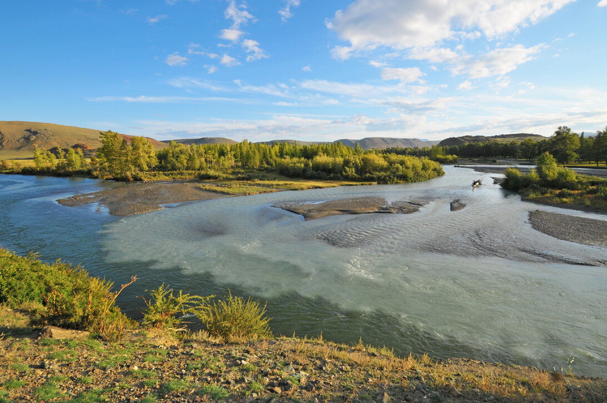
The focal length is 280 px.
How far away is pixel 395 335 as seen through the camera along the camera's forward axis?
30.5 feet

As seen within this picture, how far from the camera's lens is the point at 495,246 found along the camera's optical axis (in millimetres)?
17868

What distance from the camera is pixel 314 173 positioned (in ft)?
215

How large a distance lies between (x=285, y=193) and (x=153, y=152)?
154 ft

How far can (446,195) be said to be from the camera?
39.4 m

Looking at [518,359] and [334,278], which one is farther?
[334,278]

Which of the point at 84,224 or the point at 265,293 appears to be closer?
the point at 265,293

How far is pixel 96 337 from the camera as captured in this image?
7344 millimetres

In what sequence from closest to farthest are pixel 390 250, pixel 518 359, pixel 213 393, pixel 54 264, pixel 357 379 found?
pixel 213 393
pixel 357 379
pixel 518 359
pixel 54 264
pixel 390 250

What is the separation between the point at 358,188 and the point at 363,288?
1468 inches

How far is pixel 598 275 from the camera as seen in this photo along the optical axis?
13.3m

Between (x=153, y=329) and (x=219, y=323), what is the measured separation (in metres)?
1.89

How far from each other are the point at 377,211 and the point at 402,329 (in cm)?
2044

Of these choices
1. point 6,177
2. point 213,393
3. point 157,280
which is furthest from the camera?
point 6,177

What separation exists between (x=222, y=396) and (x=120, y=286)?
10.3 metres

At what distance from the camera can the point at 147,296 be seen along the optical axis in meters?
12.0

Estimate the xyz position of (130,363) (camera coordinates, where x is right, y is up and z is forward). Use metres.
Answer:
(-3.76, -3.53, 6.18)

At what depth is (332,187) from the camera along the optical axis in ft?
172

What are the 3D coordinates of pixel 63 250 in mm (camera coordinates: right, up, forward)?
(-14957, -3034, 17768)

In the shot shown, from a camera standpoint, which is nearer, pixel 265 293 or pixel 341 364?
pixel 341 364

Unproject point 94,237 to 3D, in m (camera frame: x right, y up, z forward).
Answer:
(-15.10, -2.63, 20.53)

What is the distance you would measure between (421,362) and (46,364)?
28.4ft

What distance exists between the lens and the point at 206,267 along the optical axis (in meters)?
15.3
